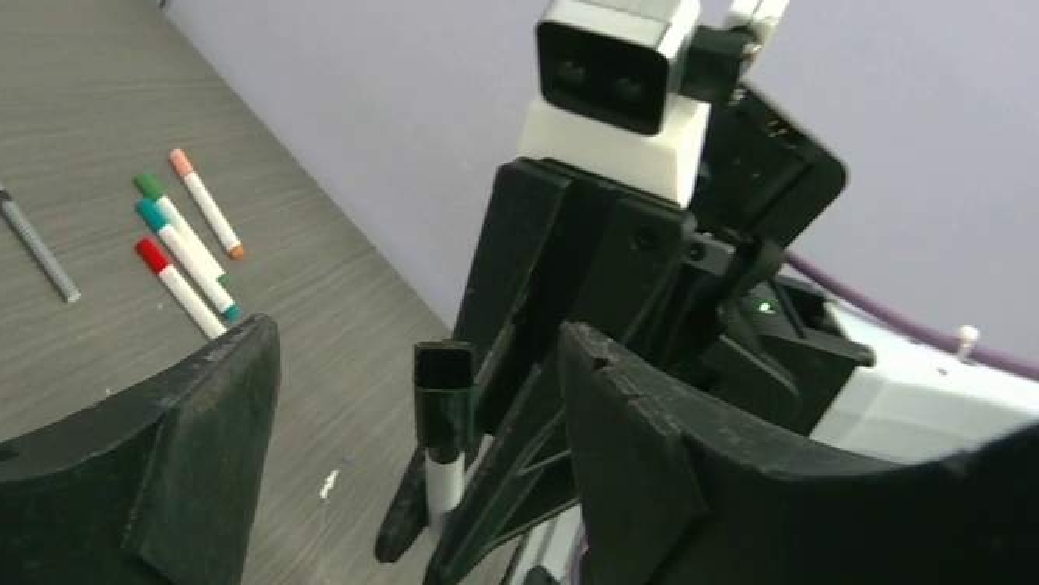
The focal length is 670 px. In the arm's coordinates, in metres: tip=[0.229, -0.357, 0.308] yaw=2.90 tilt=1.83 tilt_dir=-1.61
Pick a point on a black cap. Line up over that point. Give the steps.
Black cap: pixel (442, 397)
Going straight down, the gripper lands: below the picture
Error right in the picture: about 0.009 m
Error up in the picture: about -0.012 m (as if seen from straight overhead; perspective puts the point's pixel above the landing spot)
Picture right, in the arm's axes = (cos(yaw), sin(yaw)) = (cos(2.90), sin(2.90)) = (-0.971, 0.239)
Picture up, in the arm's axes = (-sin(yaw), cos(yaw)) = (-0.239, -0.971)
Move = error right * picture right + error up * picture up = 0.009 * (-0.971, 0.239) + (-0.012) * (-0.239, -0.971) = (-0.006, 0.014) m
New position = tip + move = (0.229, -0.357) + (-0.006, 0.014) = (0.223, -0.343) m
Length of the move = sqrt((-0.006)^2 + 0.014^2) = 0.015 m
Lined up to begin with (within 0.02 m)? 0.015 < 0.02, so yes
